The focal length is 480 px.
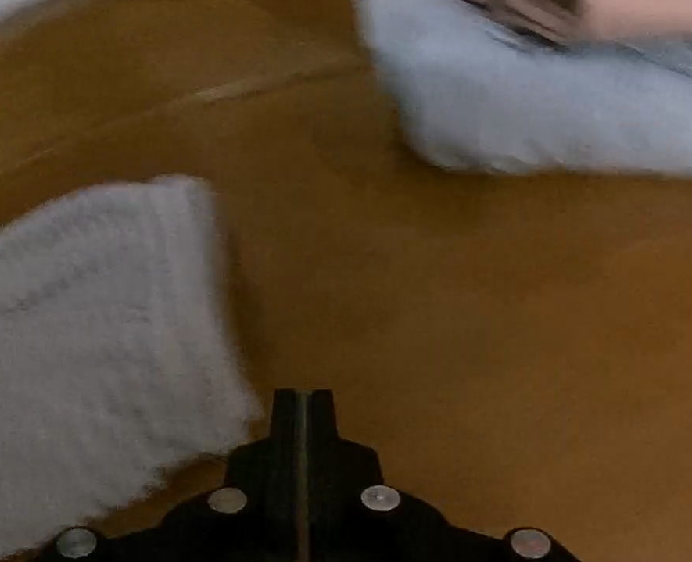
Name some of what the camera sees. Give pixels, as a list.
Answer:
- light blue cloth (589, 108)

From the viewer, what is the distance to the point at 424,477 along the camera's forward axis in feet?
0.528

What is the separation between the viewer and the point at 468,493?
157 millimetres

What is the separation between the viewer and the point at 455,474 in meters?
0.161

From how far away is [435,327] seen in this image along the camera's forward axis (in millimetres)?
193

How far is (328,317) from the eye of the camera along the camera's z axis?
197 mm

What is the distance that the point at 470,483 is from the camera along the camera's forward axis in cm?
15.9

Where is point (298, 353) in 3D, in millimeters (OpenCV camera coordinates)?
(-19, 29, 189)

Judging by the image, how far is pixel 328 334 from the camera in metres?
0.193

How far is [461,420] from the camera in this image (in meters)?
0.172
